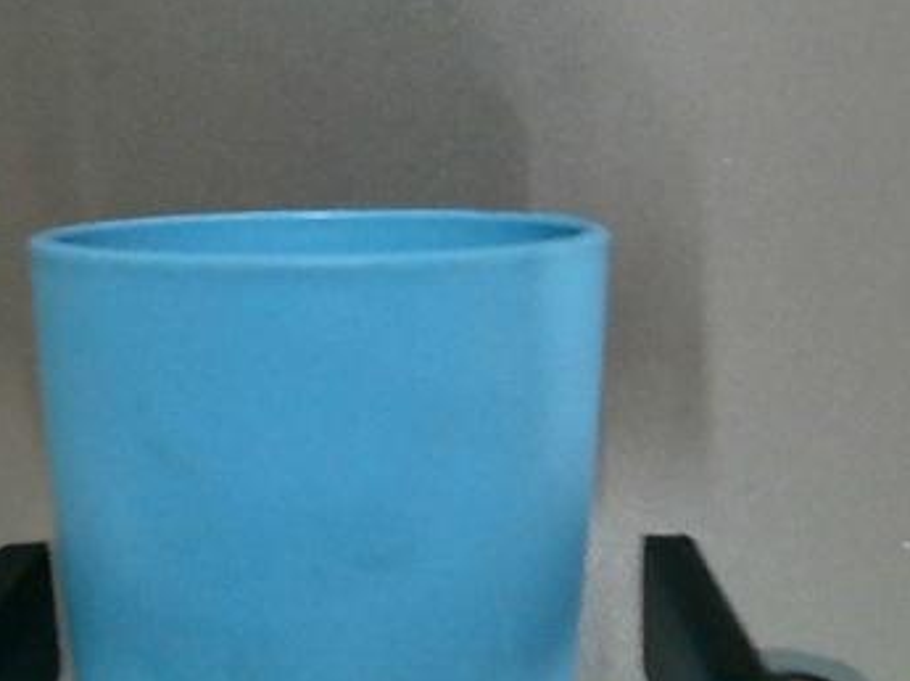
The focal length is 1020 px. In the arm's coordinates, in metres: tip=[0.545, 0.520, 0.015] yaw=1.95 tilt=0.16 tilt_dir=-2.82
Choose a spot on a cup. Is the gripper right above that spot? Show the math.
Cup: at (323, 505)
Going straight down, the gripper lands at: (350, 576)
Gap right in the picture ≈ 0.000 m
Gap up in the picture ≈ 0.024 m
Picture right, in the arm's axes = (cos(yaw), sin(yaw)) = (cos(1.95), sin(1.95)) = (-0.370, 0.929)
Picture up, in the arm's axes = (-sin(yaw), cos(yaw)) = (-0.929, -0.370)
Move = gap right * picture right + gap up * picture up = 0.000 * (-0.370, 0.929) + 0.024 * (-0.929, -0.370) = (-0.022, -0.009) m
Target = tip + move = (0.545, 0.520) + (-0.022, -0.009) = (0.523, 0.511) m
Distance to move = sqrt((-0.022)^2 + (-0.009)^2) = 0.024 m
Lined up (within 0.02 m)? 0.024 >= 0.02, so no
